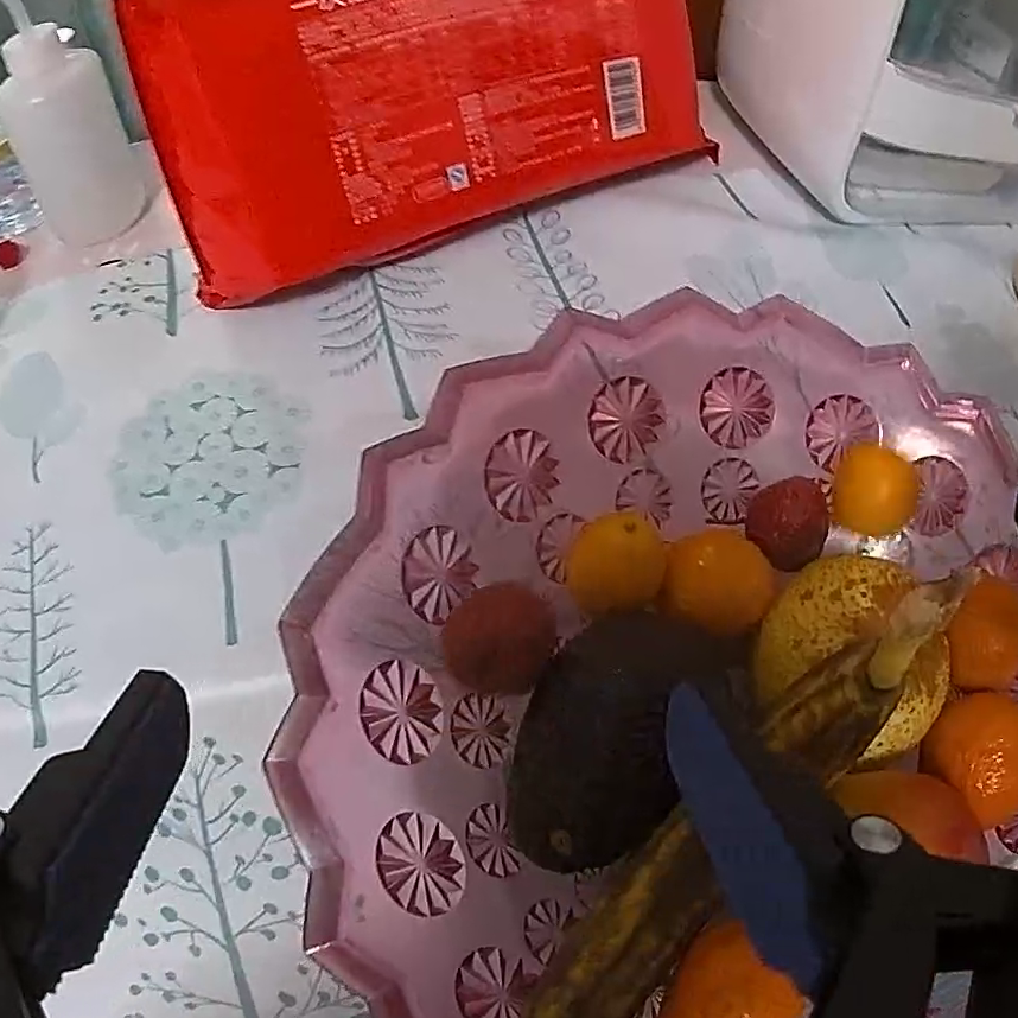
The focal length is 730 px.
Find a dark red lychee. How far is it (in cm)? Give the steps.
Position in the image: (503, 638)
Opposite edges: (463, 686), (532, 590)
Apparent span = √((532 - 463)² + (686 - 590)²) = 118 px
Physical span ≈ 3.5 cm
Distance = focal length × physical span / apparent span = 730 × 3.5 / 118 = 21.7 cm
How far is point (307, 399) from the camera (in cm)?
30.6
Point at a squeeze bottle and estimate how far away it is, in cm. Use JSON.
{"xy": [70, 140], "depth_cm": 31.7}
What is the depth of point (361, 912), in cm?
15.0
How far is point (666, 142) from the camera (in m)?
0.344
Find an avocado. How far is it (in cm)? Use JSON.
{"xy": [592, 745], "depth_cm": 17.8}
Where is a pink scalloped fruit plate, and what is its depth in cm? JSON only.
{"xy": [675, 371], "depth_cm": 24.0}
